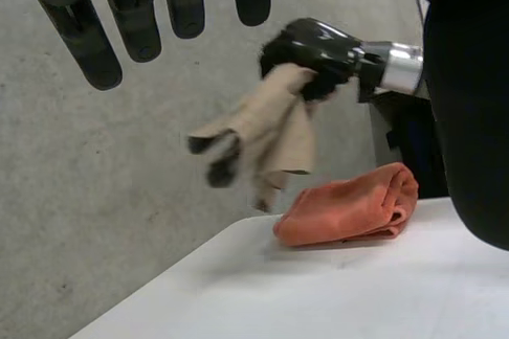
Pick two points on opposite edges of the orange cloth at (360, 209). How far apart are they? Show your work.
Physical span ≈ 24.0 cm
Opposite edges: (277, 235), (417, 193)
Span in the image = √((417 − 277)² + (235 − 193)²) = 146 px
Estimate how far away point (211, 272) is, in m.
0.726
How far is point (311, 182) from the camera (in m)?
1.295
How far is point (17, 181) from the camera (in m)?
0.626
